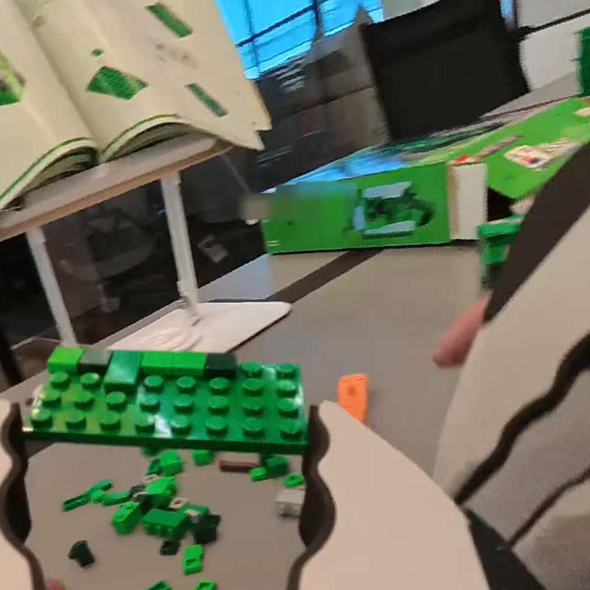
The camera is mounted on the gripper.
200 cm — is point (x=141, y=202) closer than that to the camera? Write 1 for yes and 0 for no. 0
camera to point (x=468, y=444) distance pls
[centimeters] ~16.7 cm.
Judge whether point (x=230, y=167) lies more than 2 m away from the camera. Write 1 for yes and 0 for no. 1
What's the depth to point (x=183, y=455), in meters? ~0.335 m.
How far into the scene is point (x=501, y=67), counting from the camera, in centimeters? ~195.9 cm.
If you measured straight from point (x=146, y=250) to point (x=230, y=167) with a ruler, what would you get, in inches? ~34.9 in.
